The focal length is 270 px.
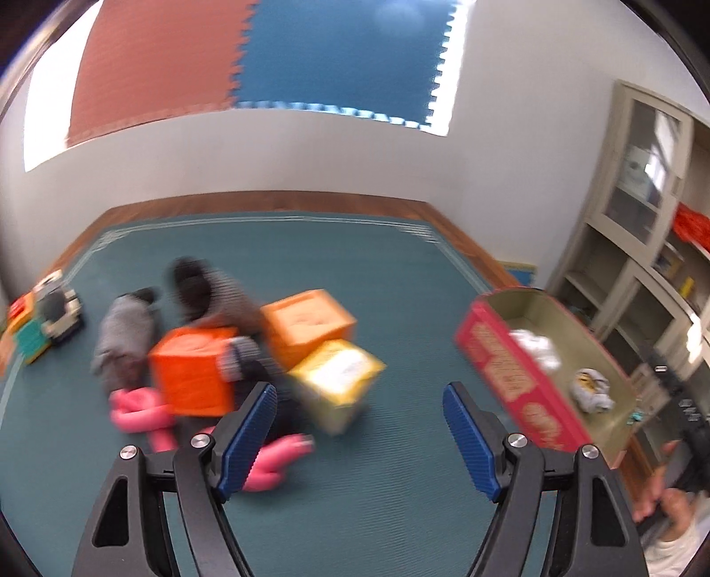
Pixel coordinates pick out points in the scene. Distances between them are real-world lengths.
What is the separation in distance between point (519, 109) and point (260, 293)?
0.978m

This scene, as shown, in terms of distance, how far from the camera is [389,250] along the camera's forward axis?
465 mm

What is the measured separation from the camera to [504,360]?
0.248m

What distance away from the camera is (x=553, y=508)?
156mm

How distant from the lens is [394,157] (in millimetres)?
680

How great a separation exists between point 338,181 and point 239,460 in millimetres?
745

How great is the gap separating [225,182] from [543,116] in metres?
1.089

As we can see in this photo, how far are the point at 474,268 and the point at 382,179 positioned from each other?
411 mm

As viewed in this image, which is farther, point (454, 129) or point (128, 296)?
point (454, 129)

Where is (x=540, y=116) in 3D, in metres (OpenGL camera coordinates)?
(0.652, 0.707, -0.624)

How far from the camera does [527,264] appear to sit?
1.108m

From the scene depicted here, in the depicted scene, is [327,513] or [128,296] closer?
[327,513]

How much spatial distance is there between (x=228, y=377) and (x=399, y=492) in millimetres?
150

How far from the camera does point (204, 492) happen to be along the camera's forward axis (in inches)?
1.91

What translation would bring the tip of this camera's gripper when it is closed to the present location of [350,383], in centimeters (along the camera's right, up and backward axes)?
(-0.6, -1.4, -5.3)

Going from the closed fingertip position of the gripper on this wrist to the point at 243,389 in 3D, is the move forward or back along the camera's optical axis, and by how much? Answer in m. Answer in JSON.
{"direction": "forward", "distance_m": 0.041}

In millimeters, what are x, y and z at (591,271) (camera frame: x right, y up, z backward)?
(1433, 251, -1216)

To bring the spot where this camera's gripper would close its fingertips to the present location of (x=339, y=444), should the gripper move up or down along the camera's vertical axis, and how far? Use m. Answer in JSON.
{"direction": "down", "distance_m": 0.070}

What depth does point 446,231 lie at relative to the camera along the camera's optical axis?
608 mm

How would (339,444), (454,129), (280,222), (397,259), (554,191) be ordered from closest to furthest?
(339,444), (397,259), (280,222), (454,129), (554,191)

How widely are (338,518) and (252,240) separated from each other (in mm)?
407

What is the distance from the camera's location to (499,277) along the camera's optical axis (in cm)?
47.9

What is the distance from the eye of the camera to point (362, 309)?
33.1 centimetres

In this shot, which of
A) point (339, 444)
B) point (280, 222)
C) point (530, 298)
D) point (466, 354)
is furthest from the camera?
point (280, 222)

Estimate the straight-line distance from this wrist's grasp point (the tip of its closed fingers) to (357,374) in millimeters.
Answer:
60

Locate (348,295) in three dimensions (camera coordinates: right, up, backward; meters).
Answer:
(-0.014, 0.022, -0.346)
